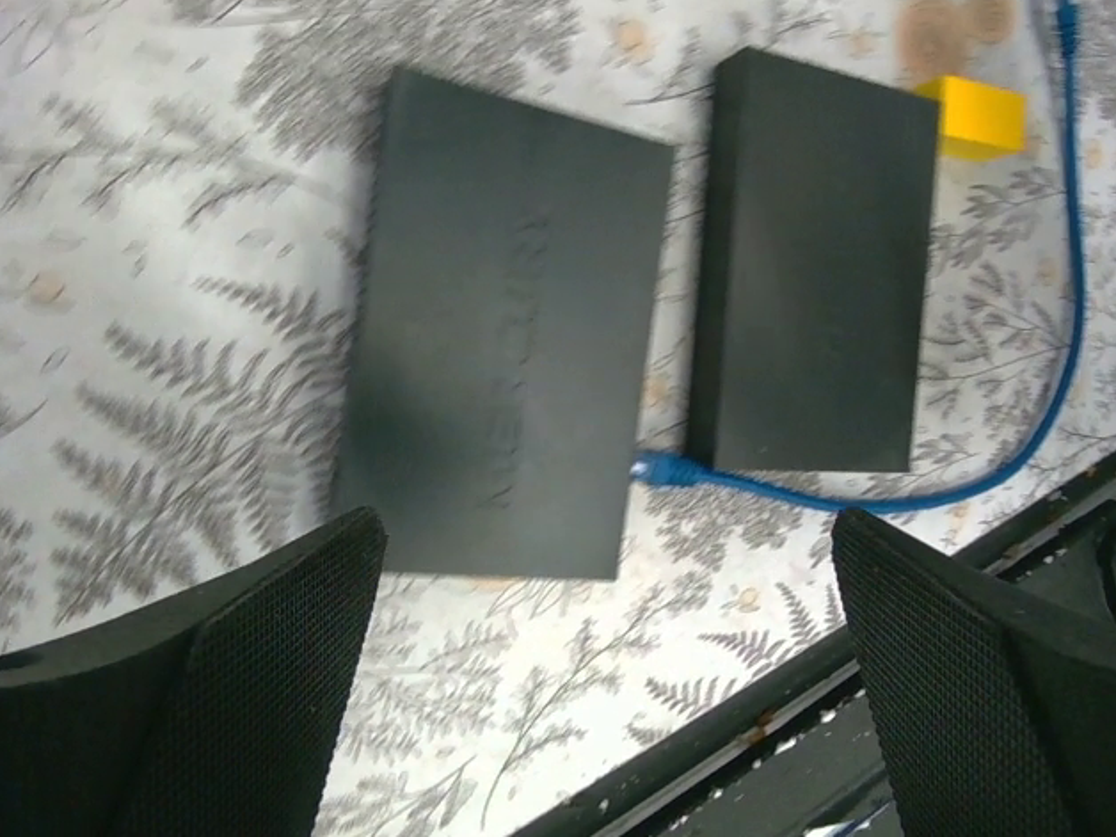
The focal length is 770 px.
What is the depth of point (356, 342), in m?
0.235
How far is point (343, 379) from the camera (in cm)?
25.5
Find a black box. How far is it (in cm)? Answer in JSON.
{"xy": [825, 139], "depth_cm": 29.6}
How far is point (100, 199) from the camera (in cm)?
22.3
